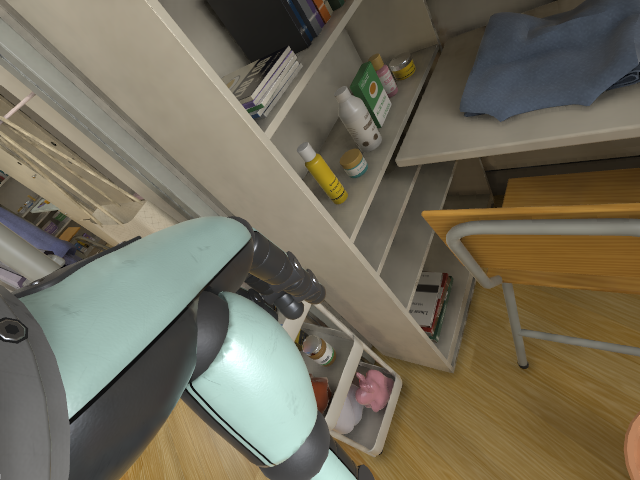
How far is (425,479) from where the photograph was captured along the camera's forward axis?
1.106m

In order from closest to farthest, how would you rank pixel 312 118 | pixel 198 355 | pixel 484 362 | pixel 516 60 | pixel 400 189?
pixel 198 355 → pixel 516 60 → pixel 400 189 → pixel 312 118 → pixel 484 362

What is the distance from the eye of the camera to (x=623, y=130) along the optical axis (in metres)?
0.616

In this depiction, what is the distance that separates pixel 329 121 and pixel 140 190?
59.1 centimetres

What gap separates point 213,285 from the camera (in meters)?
0.094

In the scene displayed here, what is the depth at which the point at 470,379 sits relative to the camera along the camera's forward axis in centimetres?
120.7

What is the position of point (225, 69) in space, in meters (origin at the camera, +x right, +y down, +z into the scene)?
(-0.220, -0.397, 0.842)

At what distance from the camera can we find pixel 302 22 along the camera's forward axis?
74.0 centimetres

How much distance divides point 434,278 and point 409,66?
0.707 m

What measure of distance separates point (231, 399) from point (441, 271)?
1430 mm

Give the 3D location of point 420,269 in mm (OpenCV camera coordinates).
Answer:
(289, 85, 1041)

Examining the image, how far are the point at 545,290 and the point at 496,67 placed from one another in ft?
2.637

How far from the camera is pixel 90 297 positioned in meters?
0.065

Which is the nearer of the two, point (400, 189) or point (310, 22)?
point (310, 22)

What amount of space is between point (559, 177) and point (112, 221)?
4.059 ft

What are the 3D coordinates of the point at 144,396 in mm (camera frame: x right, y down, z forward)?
(-30, 27, 62)

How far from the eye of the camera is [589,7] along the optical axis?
2.370ft

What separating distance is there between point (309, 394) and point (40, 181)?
298.8cm

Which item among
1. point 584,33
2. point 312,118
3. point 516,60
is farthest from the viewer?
point 312,118

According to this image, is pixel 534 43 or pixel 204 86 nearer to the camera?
pixel 204 86

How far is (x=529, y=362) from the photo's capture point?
1144 mm

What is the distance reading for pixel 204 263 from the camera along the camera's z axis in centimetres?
9.4

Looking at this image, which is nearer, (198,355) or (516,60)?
(198,355)
